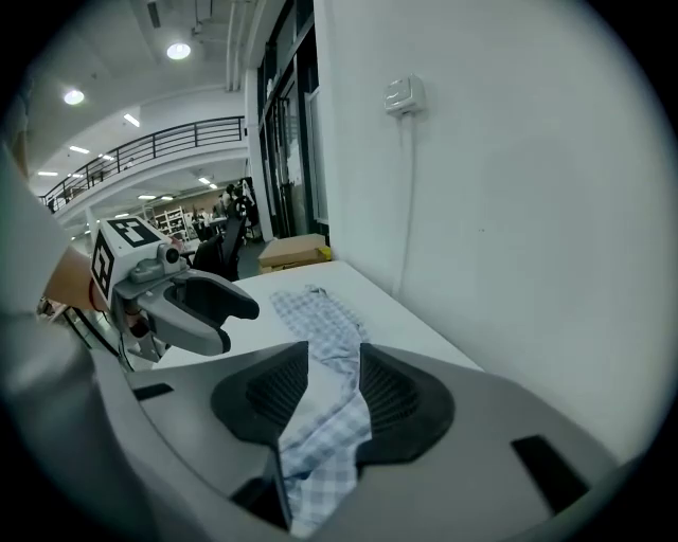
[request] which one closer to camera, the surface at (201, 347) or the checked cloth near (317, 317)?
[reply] surface at (201, 347)
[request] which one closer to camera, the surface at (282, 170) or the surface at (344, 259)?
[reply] surface at (344, 259)
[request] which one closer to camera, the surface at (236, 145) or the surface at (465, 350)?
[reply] surface at (465, 350)
